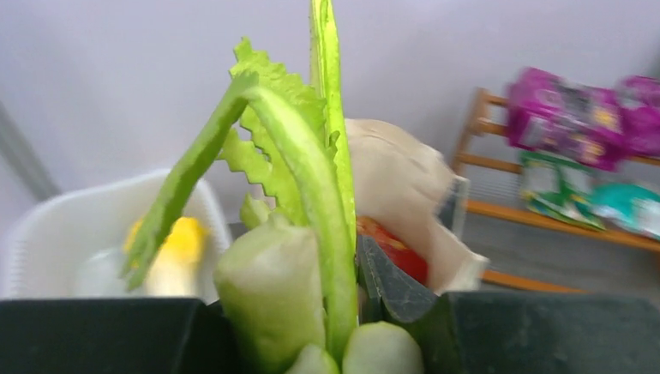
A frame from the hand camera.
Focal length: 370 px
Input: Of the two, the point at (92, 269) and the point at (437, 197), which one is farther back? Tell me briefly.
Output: Farther: the point at (92, 269)
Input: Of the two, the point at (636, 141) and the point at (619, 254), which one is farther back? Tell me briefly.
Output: Farther: the point at (619, 254)
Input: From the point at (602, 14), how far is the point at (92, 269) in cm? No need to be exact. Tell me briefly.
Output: 102 cm
